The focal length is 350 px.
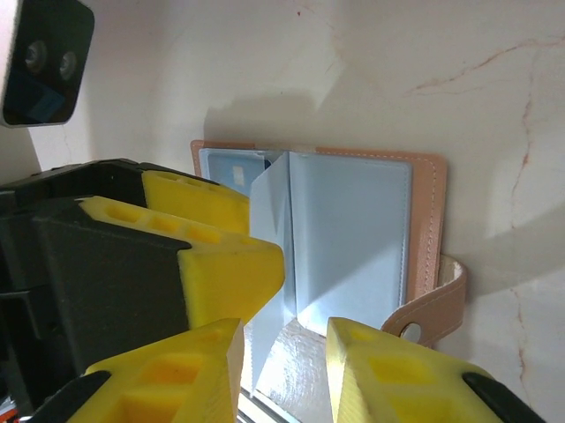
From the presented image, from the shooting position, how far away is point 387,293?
15.0cm

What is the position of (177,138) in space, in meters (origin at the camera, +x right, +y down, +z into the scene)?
(-0.074, -0.052, 0.248)

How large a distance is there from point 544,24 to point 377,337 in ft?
0.330

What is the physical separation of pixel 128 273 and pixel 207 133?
0.151 meters

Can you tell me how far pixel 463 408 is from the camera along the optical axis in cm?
5.4

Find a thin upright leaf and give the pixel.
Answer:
(268, 238)

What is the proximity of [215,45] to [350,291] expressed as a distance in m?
0.152

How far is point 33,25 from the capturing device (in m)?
0.103

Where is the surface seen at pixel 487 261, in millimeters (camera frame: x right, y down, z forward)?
(76, 18, 126)

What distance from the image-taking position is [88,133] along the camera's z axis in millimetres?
367

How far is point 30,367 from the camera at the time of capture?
0.335 ft

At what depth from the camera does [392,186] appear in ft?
0.454

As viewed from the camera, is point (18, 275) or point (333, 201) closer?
point (18, 275)

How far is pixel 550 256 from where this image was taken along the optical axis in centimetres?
11.2

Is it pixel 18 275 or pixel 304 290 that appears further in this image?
pixel 304 290

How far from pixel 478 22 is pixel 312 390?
21.2 centimetres

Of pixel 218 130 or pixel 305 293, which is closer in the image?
pixel 305 293

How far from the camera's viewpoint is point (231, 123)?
20.3 cm
